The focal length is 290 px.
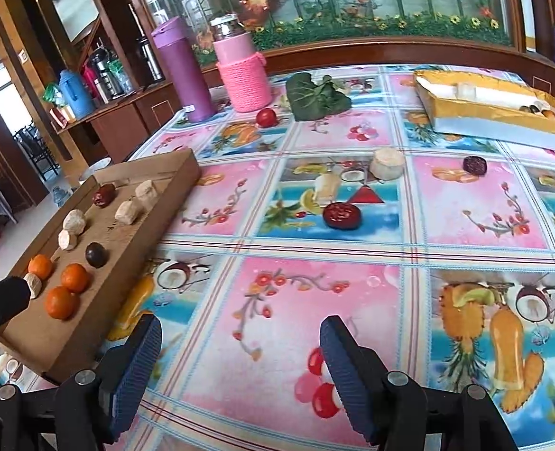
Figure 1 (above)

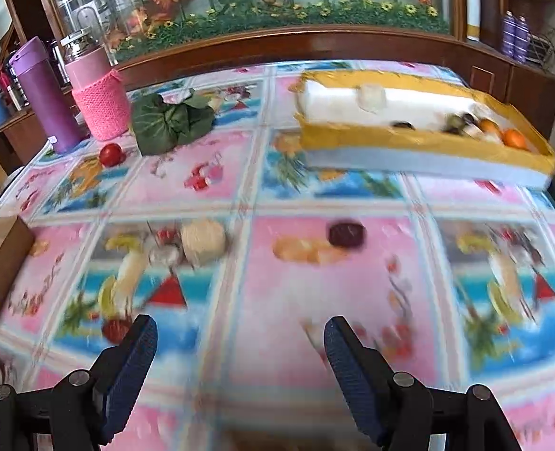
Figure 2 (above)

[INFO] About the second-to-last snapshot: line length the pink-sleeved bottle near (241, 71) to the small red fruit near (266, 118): 4.6 in
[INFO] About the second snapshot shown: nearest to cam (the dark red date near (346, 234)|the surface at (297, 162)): the dark red date near (346, 234)
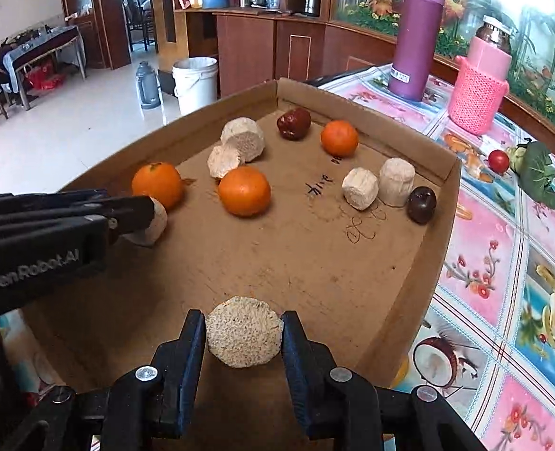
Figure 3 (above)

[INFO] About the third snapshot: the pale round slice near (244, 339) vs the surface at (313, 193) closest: the pale round slice near (244, 339)
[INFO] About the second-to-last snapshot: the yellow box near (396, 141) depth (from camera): 8.8 in
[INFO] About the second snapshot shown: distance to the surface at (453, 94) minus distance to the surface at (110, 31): -25.2 in
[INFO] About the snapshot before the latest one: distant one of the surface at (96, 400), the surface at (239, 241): the surface at (239, 241)
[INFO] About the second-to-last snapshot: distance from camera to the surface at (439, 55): 37.6 in
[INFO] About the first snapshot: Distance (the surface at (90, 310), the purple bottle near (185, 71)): 18.6 in
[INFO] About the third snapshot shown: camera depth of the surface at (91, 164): 56.9 in
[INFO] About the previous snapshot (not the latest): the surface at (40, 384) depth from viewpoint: 5.3 in
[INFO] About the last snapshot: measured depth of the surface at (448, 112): 15.0 in
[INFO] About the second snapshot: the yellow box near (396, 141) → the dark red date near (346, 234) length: 3.7 in
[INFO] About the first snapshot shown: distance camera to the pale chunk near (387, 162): 10.2 in
